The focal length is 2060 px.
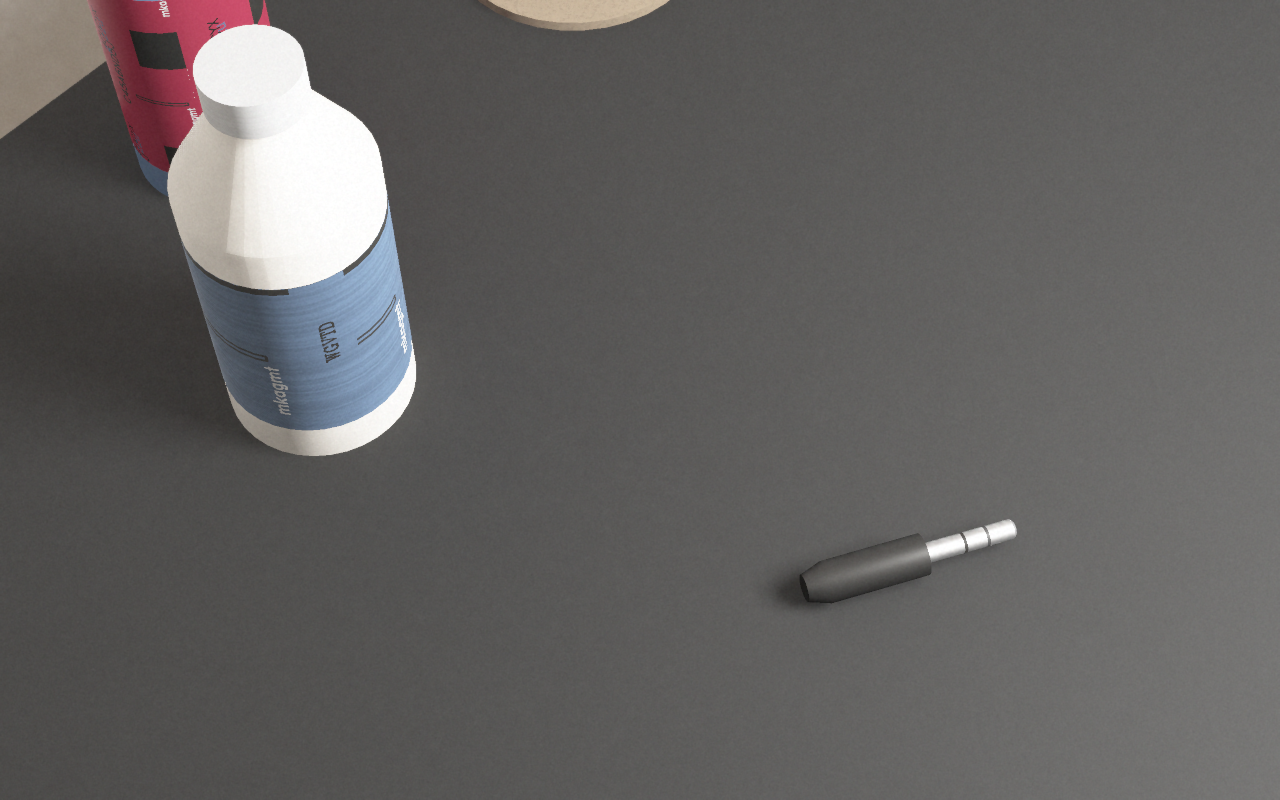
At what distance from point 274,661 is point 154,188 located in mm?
194

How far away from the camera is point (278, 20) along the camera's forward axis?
769 millimetres

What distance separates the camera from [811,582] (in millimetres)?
620

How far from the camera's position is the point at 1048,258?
2.307 feet

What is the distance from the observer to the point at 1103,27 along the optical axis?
2.505ft

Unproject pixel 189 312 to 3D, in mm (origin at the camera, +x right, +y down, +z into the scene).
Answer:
(-151, -29, 693)

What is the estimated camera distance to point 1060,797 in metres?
0.593

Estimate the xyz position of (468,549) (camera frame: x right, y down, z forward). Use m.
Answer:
(-0.053, 0.046, 0.641)

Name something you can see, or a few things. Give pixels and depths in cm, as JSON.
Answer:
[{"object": "bottle", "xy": [291, 250], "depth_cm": 57.6}]

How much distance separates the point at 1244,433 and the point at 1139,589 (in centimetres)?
7.0

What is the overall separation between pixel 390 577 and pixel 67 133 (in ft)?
0.730

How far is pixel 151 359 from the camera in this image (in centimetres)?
68.2

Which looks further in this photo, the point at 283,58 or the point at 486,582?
the point at 486,582

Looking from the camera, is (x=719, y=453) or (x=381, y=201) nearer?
(x=381, y=201)

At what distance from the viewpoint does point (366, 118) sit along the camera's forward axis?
0.741 meters

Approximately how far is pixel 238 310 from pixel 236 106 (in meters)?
0.075

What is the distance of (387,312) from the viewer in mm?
627
